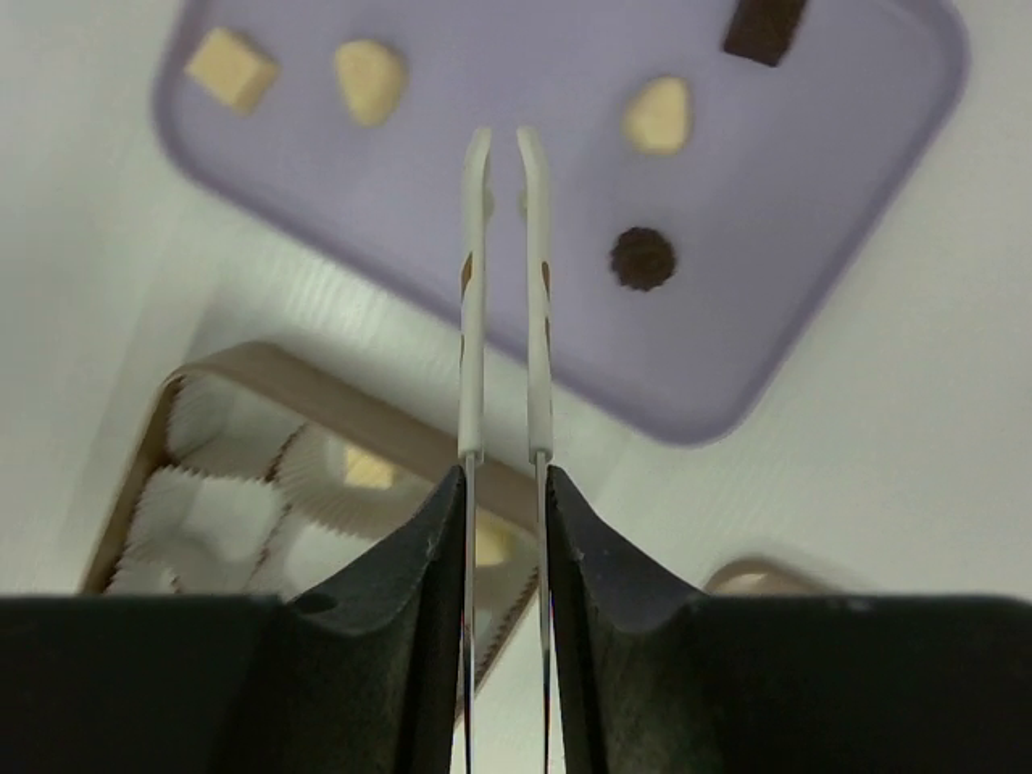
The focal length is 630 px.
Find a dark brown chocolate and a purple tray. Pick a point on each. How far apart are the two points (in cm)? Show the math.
Dark brown chocolate: pixel (642, 253), depth ~ 28.0 cm
Purple tray: pixel (803, 145), depth ~ 28.1 cm
Difference in the image plane ~ 8.8 cm
Depth difference = 28.1 - 28.0 = 0.1 cm
Total distance = sqrt(difference in the image plane**2 + depth difference**2) = sqrt(8.8**2 + 0.1**2) = 8.8 cm
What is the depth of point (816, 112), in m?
0.277
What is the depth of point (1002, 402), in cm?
30.9
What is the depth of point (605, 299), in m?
0.300
